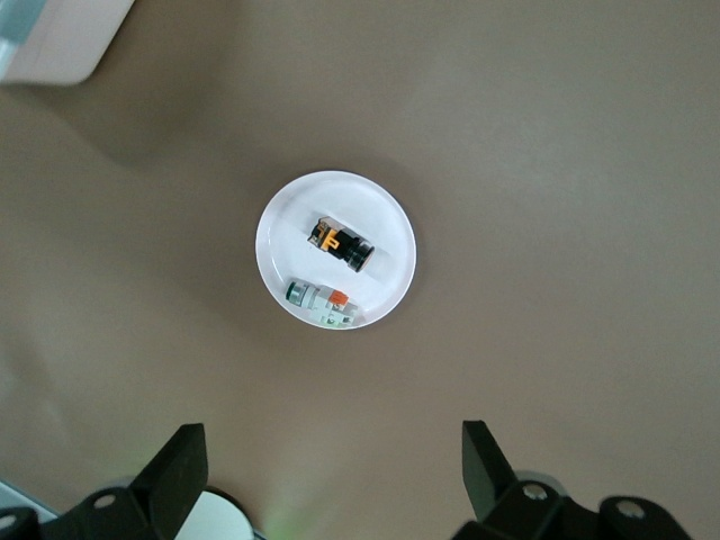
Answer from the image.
Prompt: Tell me the distance from the viewpoint to pixel 42,320. [cm] Tell me briefly.
Response: Around 59.9 cm.

Prompt: Pixel 226,250 or pixel 629,44, which one's closer? Tell me briefly.
Response: Closer: pixel 629,44

Prompt: What is the depth value of pixel 410,168 (cm)? Tell me briefly.
Response: Estimated at 47.1 cm.

Prompt: How much distance separates the camera from pixel 254,297 (cm)? Tell me briefly.
Response: 54.1 cm from the camera.

Prompt: What's the camera's distance to pixel 699,232 (cm)? Answer in a sentence.
Response: It's 44.5 cm away.

Prompt: Depth of pixel 528,200 from the viewer (cm)? Tell me briefly.
Response: Looks like 46.2 cm.

Prompt: Calculate the distance from pixel 699,232 to pixel 528,200. [cm] Tell me briefly.
Response: Roughly 17.6 cm.

